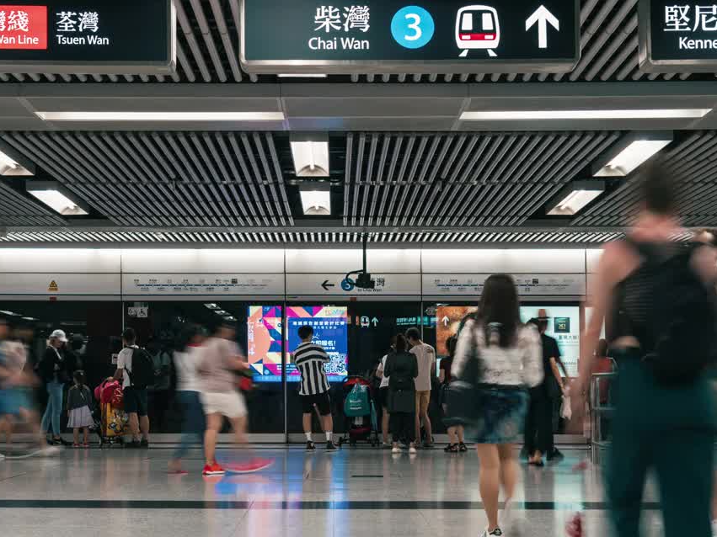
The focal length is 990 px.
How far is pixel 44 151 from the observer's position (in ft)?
34.5

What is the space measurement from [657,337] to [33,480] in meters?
7.86

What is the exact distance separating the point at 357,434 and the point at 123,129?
27.1 feet

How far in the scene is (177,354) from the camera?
1650cm

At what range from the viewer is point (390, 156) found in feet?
35.8

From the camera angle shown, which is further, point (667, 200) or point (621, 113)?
point (621, 113)

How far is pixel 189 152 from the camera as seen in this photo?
34.6 ft

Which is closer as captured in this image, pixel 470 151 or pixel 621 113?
pixel 621 113

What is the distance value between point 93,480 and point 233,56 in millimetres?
4476

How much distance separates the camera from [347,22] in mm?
5950

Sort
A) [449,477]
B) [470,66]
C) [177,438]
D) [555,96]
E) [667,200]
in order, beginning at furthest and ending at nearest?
[177,438], [449,477], [555,96], [470,66], [667,200]

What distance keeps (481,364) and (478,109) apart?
344 cm

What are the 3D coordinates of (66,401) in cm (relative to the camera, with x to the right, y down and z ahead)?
(-487, 221, 1673)

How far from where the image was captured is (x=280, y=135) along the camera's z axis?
402 inches

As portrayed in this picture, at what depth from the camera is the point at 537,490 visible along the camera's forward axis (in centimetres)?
857

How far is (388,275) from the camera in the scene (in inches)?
690

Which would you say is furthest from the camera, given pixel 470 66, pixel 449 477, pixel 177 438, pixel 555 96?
pixel 177 438

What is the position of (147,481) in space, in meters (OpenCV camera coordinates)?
(-1.98, 2.02, 9.45)

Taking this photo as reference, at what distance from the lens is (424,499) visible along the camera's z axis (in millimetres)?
7807

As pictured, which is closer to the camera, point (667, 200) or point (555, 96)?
point (667, 200)

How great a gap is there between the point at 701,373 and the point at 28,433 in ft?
48.4

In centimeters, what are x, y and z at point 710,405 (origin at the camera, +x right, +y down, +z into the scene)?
(112, 44, 311)

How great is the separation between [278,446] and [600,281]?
13.2 m
